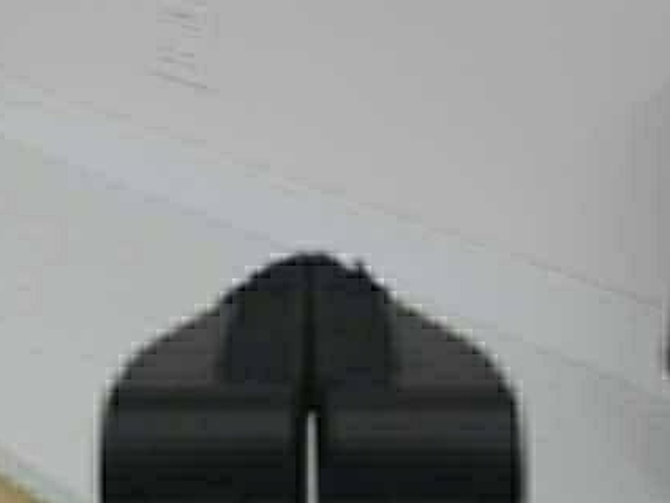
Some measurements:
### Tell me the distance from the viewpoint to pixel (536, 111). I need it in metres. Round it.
1.09

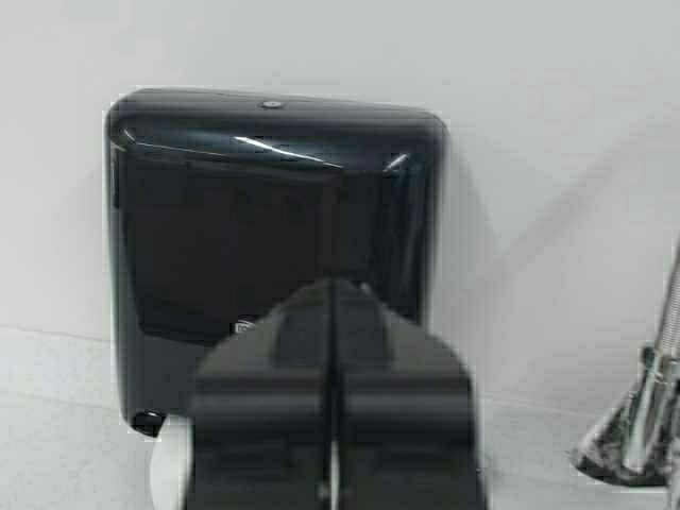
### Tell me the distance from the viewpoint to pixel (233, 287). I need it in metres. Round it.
0.61

